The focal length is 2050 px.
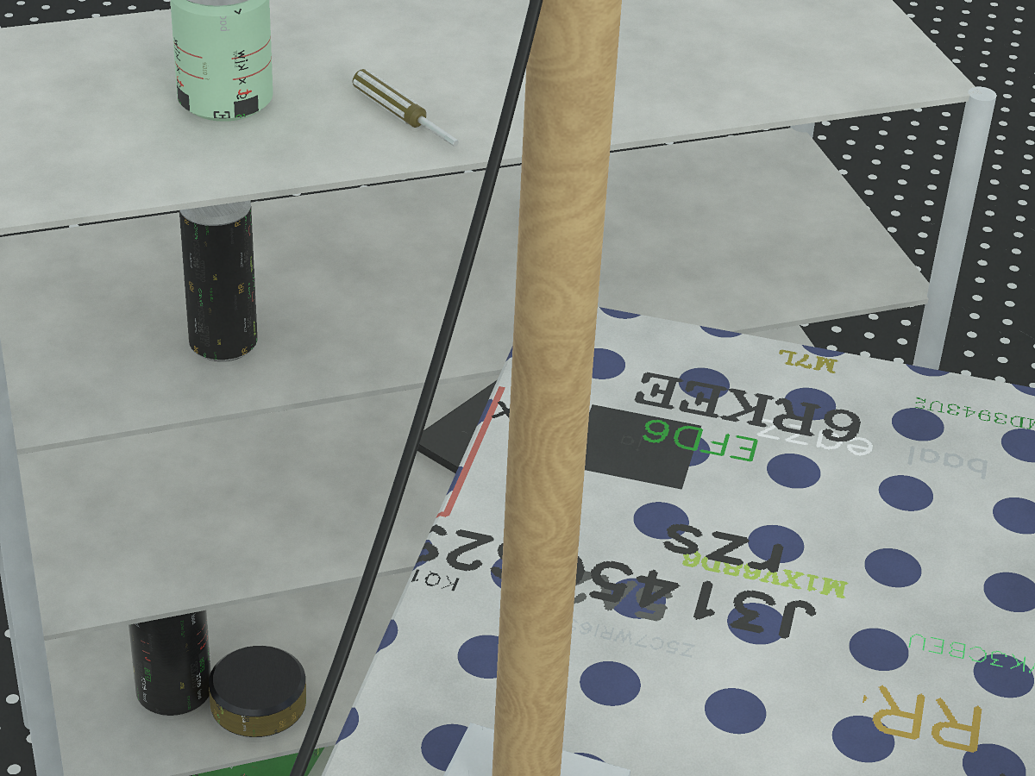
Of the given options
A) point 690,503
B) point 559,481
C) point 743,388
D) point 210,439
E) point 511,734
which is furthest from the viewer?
point 210,439

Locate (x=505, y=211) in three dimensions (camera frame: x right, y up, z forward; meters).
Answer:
(-0.010, 0.152, 1.769)

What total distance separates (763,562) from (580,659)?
0.110 meters

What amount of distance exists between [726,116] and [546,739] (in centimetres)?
83.2

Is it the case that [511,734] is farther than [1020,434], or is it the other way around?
[1020,434]

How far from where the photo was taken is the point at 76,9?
3222 millimetres

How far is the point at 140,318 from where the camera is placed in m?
1.627

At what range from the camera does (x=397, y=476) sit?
551mm

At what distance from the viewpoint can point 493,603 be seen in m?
0.934

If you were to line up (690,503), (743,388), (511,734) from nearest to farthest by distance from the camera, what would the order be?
(511,734) → (690,503) → (743,388)

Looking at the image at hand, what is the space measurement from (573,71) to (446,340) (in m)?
0.099

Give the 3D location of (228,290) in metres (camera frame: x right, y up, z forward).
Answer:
(-0.217, 0.074, 1.543)

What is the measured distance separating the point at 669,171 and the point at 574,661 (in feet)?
3.221

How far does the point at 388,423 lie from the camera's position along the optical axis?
1.839m

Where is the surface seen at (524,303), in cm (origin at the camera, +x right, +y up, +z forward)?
(0.2, 2.7, 66.3)

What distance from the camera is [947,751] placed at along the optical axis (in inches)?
34.43

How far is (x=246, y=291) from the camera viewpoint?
61.25 inches

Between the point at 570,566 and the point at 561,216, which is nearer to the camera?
the point at 561,216

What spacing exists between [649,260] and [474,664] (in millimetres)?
857

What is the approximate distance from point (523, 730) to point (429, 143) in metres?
0.772

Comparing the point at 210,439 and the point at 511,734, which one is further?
the point at 210,439

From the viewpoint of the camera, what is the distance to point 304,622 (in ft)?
6.260

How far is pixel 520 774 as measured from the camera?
31.40 inches
